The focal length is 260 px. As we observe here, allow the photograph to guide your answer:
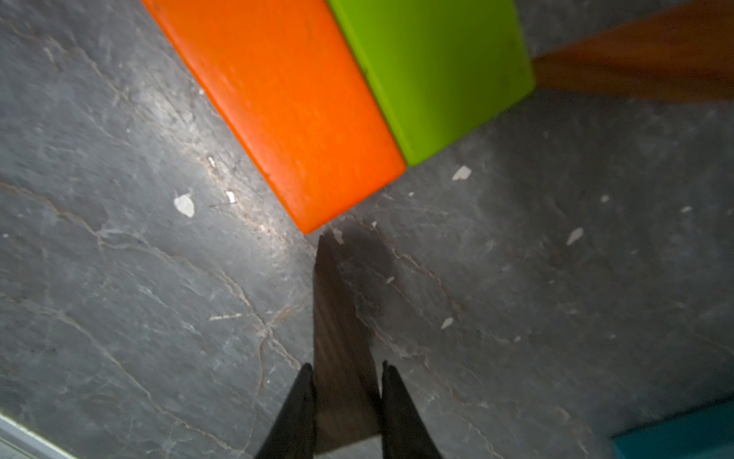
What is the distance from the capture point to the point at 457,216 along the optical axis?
93 millimetres

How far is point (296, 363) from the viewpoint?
117 mm

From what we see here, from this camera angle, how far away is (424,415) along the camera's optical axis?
13.0 cm

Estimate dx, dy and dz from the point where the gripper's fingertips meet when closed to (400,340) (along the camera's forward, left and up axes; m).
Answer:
(0.017, -0.020, 0.006)

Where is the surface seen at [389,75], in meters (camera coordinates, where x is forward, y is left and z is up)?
(0.052, -0.007, 0.029)

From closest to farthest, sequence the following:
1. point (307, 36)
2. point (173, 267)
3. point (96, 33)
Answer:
point (307, 36) → point (96, 33) → point (173, 267)

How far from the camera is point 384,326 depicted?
0.11 metres

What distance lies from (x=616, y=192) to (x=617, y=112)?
0.083ft

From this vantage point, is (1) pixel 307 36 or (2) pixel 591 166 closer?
(1) pixel 307 36

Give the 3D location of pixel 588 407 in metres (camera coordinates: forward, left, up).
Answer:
(0.128, -0.117, -0.083)

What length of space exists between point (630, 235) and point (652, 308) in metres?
0.04

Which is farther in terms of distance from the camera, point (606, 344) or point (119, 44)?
point (606, 344)

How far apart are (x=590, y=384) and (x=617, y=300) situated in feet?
0.15

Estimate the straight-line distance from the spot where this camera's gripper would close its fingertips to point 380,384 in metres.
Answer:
0.03

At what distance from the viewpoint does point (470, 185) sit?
0.09 meters

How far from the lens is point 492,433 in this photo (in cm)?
13.5

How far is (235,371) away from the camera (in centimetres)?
11.9

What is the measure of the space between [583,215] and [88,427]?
24.6 centimetres

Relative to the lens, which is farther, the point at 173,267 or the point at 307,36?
the point at 173,267

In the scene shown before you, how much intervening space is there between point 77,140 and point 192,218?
0.132 ft

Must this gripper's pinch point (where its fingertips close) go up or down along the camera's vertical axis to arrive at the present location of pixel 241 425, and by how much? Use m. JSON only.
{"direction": "down", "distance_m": 0.043}

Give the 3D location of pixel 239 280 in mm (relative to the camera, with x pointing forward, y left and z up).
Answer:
(102, 45, -19)

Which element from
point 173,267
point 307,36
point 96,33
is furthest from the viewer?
point 173,267

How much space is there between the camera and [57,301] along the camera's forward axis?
0.346 feet

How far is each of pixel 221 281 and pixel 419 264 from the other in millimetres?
78

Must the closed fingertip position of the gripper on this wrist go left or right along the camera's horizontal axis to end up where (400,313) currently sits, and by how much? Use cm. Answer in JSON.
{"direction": "right", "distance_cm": 1.9}

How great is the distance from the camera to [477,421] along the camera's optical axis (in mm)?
132
